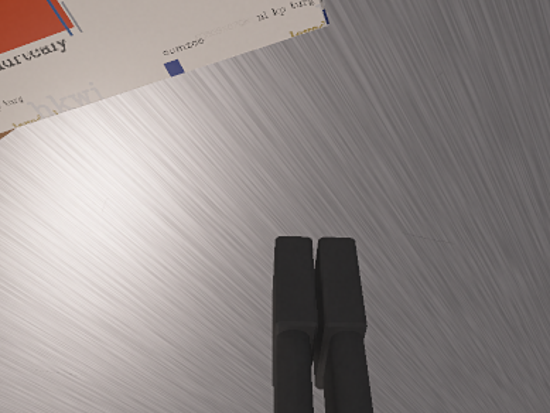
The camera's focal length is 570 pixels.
Question: how far away is pixel (195, 200) from the camera in this shot
Answer in a sentence.
Answer: The depth is 11.3 inches.

Question: how far away is pixel (334, 171) from the camera in this shot
Answer in a sentence.
Answer: The depth is 10.8 inches.

Question: how far away is pixel (424, 3) from the camera in this shot
Answer in a sentence.
Answer: The depth is 8.4 inches.

Question: how far away is pixel (317, 234) from the camera in this shot
Answer in a sentence.
Answer: The depth is 12.2 inches.

